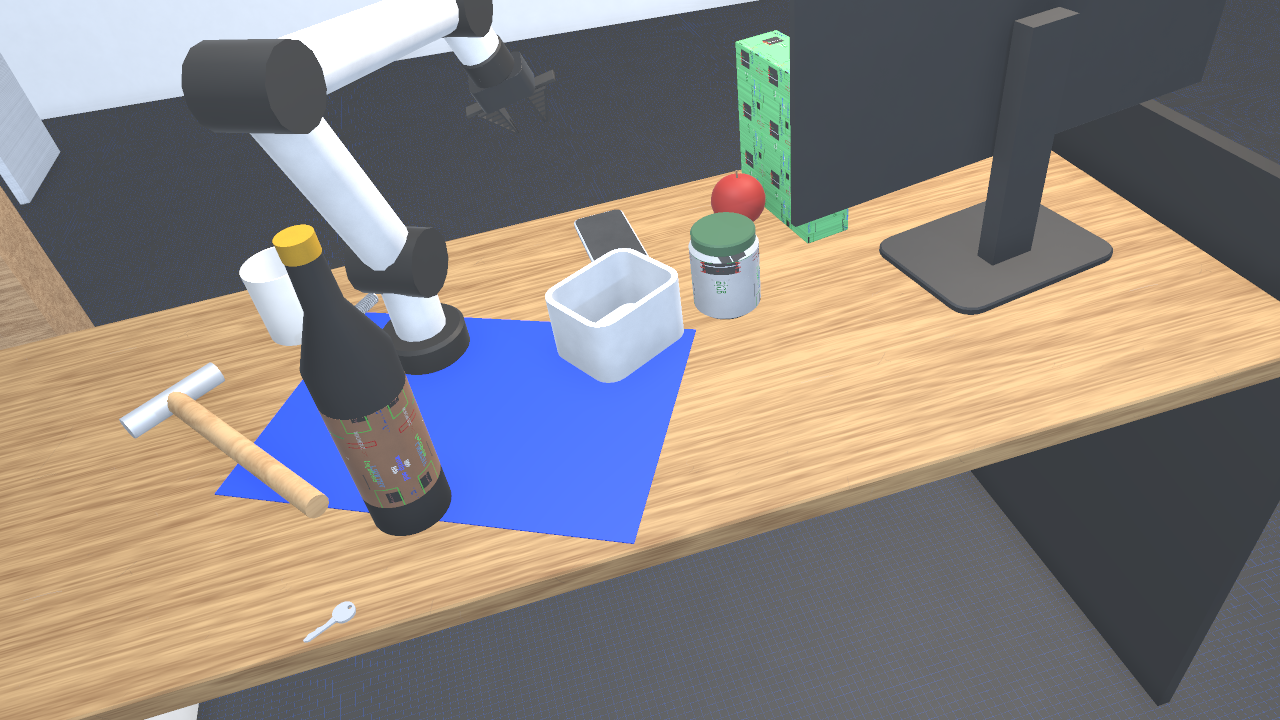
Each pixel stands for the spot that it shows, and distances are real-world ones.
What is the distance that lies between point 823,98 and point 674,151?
207.6 centimetres

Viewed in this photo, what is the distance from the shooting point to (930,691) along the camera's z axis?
1.334 m

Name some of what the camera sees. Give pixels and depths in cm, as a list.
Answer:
- key (337, 616): 72.9 cm
- hammer (224, 437): 88.8 cm

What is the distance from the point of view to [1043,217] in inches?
41.04

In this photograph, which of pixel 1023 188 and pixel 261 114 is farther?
pixel 1023 188

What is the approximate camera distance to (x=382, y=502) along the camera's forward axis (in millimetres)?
761

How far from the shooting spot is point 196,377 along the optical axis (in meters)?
0.973

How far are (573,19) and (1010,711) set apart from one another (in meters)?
3.313

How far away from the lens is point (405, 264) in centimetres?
87.9

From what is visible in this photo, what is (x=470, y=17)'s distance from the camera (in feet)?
3.311

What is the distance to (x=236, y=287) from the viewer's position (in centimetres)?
249.4

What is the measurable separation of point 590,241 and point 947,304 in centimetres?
45.2

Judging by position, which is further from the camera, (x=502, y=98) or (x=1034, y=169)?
(x=502, y=98)

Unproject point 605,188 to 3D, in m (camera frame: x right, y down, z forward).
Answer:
(-0.108, -0.535, 2.680)

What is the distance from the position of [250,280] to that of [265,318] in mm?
55

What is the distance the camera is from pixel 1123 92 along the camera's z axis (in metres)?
0.949

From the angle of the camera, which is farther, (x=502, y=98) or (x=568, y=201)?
(x=568, y=201)

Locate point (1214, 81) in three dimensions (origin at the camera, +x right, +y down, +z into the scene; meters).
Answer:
(1.830, -0.887, 2.738)
